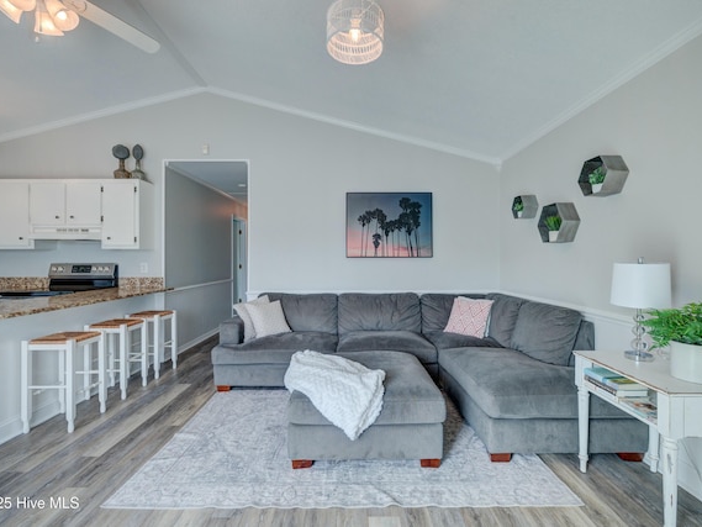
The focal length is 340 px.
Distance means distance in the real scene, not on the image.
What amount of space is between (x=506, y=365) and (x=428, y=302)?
1533 mm

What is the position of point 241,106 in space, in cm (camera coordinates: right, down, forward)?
(-133, -191, 420)

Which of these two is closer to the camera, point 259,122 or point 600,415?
point 600,415

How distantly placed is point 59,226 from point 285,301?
266 cm

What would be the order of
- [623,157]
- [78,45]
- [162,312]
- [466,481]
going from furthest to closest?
[162,312] > [78,45] > [623,157] > [466,481]

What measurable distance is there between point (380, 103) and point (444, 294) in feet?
7.26

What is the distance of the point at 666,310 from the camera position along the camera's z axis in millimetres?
1532

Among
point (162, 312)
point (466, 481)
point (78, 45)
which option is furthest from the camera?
point (162, 312)

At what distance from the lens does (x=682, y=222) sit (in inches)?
72.5

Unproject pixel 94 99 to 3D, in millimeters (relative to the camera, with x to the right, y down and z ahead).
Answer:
(-2867, -1839, 3911)

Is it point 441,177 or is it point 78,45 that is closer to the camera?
point 78,45

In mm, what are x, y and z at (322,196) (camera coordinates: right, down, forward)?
(-340, -815, 4177)

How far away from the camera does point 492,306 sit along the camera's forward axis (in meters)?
3.53

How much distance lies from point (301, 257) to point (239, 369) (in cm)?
152

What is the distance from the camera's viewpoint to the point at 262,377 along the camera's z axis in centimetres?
322

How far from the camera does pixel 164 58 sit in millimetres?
3474

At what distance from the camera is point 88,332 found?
2.79m

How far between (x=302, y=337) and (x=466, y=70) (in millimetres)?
2736

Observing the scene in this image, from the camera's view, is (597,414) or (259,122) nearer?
(597,414)

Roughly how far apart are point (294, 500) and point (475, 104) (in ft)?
10.6

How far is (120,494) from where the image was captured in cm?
182

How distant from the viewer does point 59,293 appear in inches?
156

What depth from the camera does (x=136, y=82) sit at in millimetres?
3772
